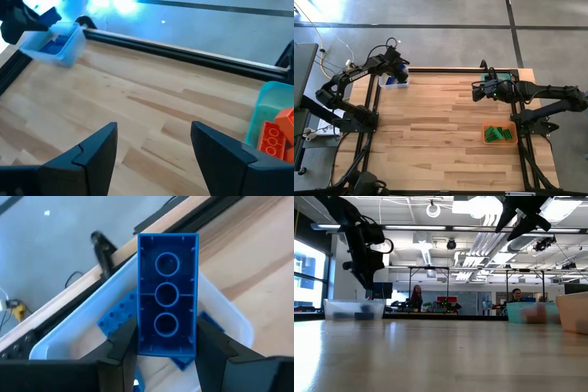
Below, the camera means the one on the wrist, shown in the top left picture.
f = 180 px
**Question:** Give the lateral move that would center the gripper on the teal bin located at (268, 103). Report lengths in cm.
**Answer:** 23.5 cm to the right

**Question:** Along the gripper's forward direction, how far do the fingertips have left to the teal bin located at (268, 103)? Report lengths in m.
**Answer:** 0.215 m

